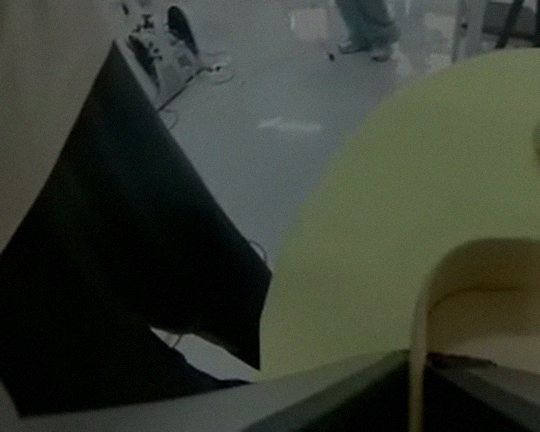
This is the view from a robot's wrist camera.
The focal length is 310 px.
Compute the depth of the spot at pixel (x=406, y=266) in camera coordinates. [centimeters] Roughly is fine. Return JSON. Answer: {"estimate_cm": 15}
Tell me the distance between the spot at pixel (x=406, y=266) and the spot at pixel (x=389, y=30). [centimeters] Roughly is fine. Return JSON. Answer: {"estimate_cm": 215}
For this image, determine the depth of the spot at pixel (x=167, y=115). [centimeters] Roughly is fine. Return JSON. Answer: {"estimate_cm": 204}
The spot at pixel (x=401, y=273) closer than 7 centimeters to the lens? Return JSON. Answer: {"estimate": false}
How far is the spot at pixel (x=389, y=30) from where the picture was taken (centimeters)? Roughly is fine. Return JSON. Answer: {"estimate_cm": 177}
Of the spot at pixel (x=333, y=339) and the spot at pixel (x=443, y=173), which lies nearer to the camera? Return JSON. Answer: {"estimate": "spot at pixel (x=333, y=339)"}
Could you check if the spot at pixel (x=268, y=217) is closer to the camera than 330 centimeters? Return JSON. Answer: {"estimate": true}
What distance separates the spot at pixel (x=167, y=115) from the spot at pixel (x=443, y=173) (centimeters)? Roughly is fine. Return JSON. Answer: {"estimate_cm": 210}
